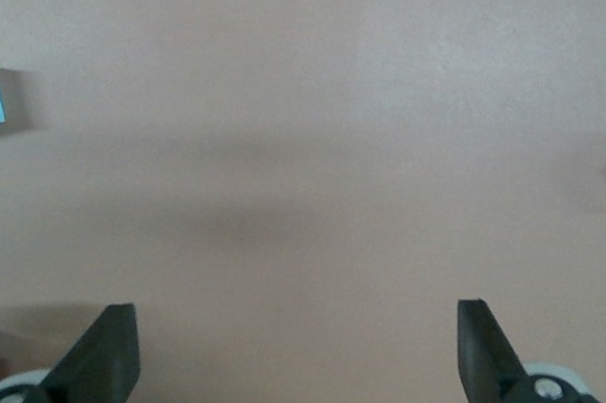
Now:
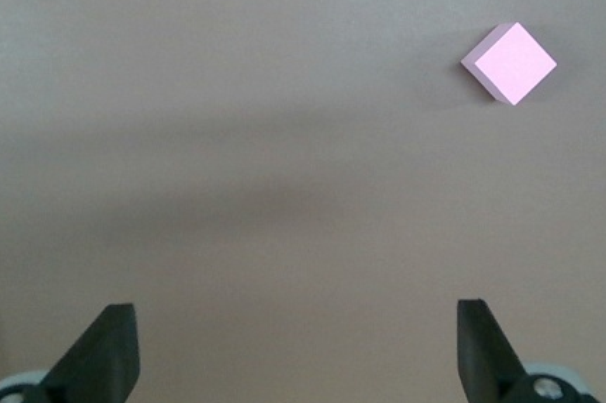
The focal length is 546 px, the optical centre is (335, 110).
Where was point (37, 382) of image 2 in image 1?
on the gripper
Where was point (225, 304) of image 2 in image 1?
[325, 399]
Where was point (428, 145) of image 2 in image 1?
[574, 250]
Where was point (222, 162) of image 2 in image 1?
[345, 241]
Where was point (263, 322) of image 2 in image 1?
out of view
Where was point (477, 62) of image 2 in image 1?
out of view
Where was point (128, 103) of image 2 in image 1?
[253, 164]
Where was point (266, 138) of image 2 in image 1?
[397, 221]
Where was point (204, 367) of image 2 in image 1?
out of view
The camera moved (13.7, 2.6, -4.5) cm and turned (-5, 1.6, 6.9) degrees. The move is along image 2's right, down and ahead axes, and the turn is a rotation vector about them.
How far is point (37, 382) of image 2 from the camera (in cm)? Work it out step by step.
In image 1: it moves with the camera, so can't triangulate
Estimated depth ≈ 11.2 cm
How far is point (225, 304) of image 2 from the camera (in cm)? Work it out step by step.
In image 1: (325, 399)
Lens distortion: small
Corrected for the turn = (325, 399) rotated by (5, -1.6, -6.9) degrees = (341, 341)
Parallax in x = 341 - 225 = 116 px
Pixels from centre = 341 - 335 = 6 px
Depth = (focal length * move right - pixels from centre * move ahead) / parallax = (546 * 13.7 - 6 * (-4.5)) / 116 = (7480.2 - (-27)) / 116 = 7507.2 / 116 = 64.7 cm
